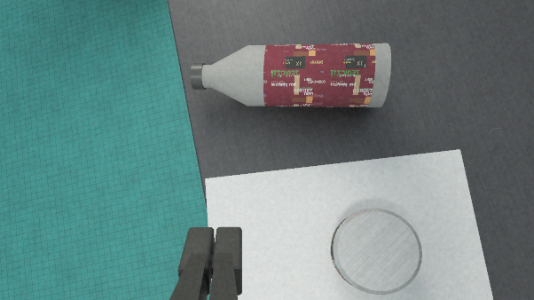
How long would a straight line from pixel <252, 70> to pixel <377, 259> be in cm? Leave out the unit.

23.1

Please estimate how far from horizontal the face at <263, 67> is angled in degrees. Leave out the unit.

12

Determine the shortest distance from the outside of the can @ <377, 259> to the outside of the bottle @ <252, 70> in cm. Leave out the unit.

11.1

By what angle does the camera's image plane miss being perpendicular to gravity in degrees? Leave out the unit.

17

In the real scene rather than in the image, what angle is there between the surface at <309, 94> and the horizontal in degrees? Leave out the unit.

63

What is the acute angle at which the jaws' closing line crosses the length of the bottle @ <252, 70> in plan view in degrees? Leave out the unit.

5

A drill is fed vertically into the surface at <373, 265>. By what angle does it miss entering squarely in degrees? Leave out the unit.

0

